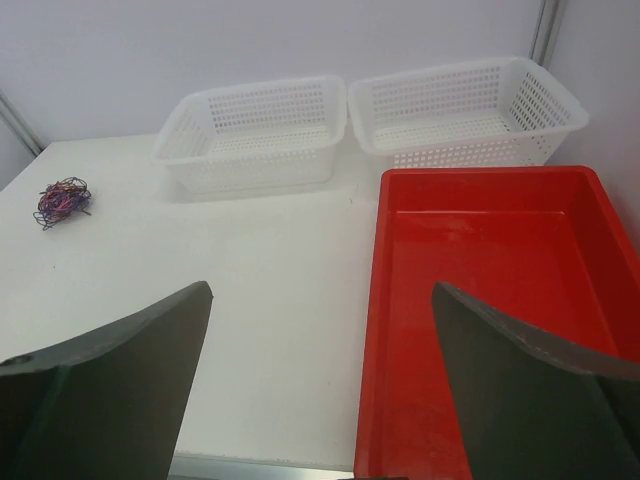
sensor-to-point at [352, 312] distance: 0.534 m
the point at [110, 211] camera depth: 0.774 m
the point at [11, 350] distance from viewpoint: 0.563 m
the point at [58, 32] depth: 0.810 m
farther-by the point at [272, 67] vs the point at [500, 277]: 0.286 m
